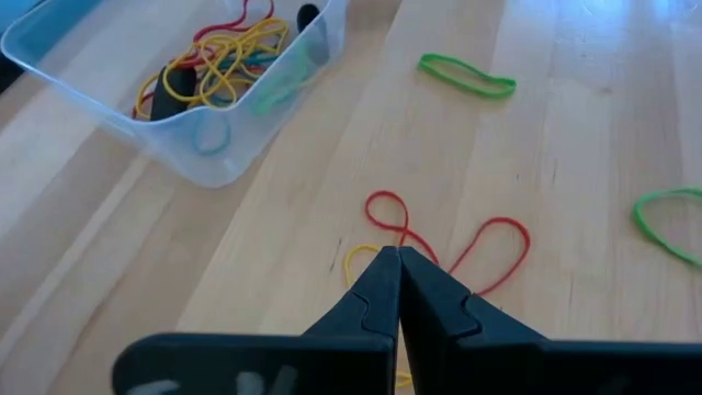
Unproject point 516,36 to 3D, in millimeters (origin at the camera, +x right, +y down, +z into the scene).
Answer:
(141, -144, 307)

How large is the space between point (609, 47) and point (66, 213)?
0.439m

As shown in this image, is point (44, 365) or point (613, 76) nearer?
point (44, 365)

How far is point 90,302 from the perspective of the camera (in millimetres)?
212

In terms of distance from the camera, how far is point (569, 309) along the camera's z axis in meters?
0.202

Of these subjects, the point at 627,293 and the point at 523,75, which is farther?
the point at 523,75

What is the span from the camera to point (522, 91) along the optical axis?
0.278 m

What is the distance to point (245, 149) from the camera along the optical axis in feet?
0.845

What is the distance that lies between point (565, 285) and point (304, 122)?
0.206 m

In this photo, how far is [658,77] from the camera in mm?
281

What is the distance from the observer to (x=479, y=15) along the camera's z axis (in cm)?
32.1

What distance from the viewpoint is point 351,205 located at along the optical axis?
0.237 metres

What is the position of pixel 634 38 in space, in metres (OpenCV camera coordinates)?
(0.241, -0.140, 0.302)

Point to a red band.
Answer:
(482,247)

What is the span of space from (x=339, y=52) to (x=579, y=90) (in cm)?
19.6

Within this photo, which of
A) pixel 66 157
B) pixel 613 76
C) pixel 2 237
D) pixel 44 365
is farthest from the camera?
pixel 613 76

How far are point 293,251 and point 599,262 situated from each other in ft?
0.616

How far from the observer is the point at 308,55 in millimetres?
275
